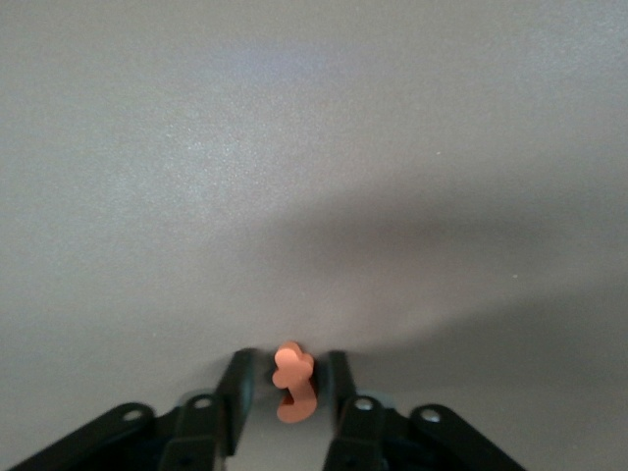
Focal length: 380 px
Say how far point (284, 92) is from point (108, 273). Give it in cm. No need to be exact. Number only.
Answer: 11
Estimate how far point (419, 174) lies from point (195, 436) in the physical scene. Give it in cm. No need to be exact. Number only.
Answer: 11
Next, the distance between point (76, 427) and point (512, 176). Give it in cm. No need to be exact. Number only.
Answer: 21
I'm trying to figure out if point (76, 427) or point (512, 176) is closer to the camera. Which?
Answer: point (512, 176)
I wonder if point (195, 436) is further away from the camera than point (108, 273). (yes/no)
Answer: no
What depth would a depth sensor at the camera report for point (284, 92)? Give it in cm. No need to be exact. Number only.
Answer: 15
